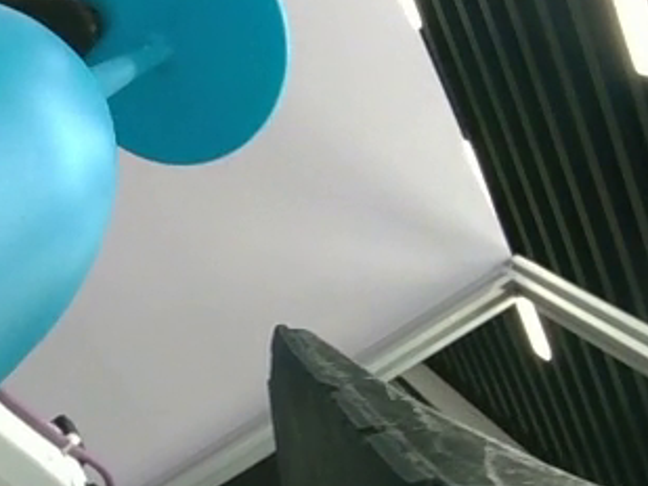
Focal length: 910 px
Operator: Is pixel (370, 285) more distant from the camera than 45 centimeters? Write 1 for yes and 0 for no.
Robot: 1
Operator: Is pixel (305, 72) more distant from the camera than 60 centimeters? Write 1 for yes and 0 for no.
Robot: 1
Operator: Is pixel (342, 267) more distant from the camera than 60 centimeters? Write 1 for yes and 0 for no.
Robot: 1
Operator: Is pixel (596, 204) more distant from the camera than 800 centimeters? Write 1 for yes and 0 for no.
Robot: 0
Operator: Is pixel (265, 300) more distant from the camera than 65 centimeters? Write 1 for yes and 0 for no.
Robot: 1
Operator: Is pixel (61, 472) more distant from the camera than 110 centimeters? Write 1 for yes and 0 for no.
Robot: 0
